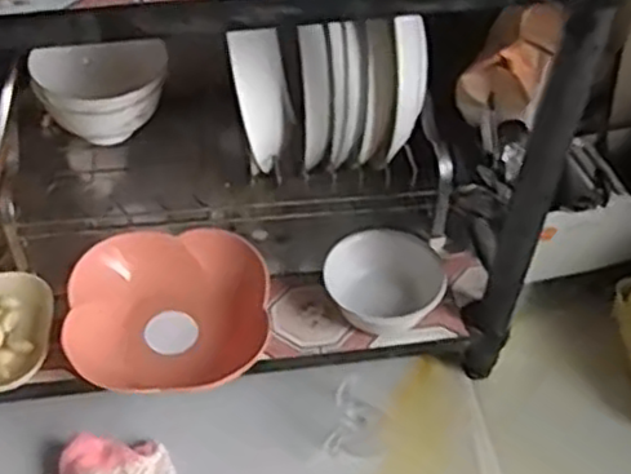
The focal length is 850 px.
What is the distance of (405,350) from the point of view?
80.8 cm

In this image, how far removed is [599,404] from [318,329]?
0.307 metres

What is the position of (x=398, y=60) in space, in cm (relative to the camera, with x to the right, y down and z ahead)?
(7.4, -16.0, 78.1)

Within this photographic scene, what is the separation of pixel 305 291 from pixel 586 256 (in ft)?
0.959

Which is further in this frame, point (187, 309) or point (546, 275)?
point (546, 275)

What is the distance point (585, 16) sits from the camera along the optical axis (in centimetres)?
55.2

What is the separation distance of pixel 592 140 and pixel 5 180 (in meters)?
0.579

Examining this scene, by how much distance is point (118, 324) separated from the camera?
77.6 cm

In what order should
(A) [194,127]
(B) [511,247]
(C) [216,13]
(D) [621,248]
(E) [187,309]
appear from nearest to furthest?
1. (C) [216,13]
2. (B) [511,247]
3. (E) [187,309]
4. (D) [621,248]
5. (A) [194,127]

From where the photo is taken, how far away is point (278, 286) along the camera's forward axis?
841mm

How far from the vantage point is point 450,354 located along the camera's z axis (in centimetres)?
87.6

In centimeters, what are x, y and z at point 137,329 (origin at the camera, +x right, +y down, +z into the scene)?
(-16.7, 8.7, 77.9)

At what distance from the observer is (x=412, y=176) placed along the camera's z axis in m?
0.824

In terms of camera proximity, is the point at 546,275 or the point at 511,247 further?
the point at 546,275

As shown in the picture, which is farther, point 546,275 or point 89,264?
point 546,275

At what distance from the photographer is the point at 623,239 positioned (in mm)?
875

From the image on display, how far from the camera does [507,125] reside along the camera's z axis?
0.813 meters

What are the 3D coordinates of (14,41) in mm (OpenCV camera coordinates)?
(-177, -115, 490)

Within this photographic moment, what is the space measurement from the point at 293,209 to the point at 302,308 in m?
0.100

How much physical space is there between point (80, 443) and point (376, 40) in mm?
456

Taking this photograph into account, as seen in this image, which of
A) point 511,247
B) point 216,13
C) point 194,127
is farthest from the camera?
point 194,127

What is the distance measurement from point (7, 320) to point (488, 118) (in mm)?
493

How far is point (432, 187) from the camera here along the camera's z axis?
819 millimetres
